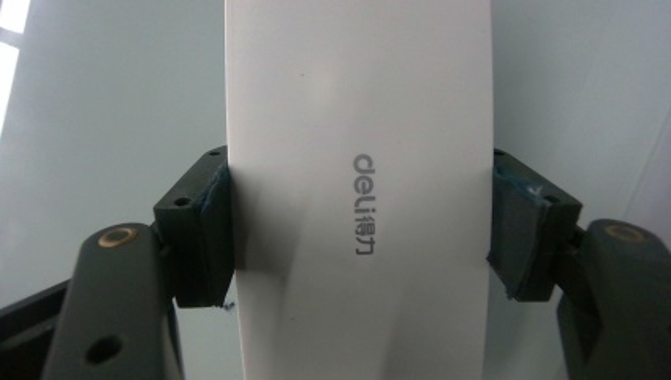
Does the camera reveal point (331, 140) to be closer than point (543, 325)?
Yes

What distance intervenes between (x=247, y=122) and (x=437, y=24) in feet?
0.19

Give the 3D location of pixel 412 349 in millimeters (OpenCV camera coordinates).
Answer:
(22, 46, 99)

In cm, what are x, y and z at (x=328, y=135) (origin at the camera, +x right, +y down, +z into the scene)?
(-0.2, -1.5, 9.3)

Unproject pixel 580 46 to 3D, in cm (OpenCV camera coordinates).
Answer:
(7.8, -4.6, 10.8)

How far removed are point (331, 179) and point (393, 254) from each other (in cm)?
2.7

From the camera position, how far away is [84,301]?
0.183 feet

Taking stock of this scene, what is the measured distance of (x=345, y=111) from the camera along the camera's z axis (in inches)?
3.65

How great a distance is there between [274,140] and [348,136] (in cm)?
2.0

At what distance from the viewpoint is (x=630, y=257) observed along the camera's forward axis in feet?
0.20

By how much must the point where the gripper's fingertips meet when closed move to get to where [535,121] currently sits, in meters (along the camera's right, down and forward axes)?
(0.062, -0.018, 0.006)

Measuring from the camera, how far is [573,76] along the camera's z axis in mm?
110

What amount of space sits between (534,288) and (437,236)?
1.03 inches

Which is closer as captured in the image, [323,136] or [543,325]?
[323,136]

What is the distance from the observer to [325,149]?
9.3 centimetres

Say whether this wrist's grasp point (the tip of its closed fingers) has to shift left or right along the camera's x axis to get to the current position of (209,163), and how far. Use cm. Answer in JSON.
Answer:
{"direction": "left", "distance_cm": 4.0}

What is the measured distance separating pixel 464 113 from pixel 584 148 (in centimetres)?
5.1

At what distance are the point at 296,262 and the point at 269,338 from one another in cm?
2.4

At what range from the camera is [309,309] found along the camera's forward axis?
0.320ft

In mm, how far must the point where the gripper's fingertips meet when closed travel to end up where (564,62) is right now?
78

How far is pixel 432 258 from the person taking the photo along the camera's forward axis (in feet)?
0.32

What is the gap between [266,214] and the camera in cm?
9.4

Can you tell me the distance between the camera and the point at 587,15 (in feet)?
0.35

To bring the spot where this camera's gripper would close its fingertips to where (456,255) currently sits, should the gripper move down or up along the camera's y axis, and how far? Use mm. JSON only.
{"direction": "down", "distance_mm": 23}
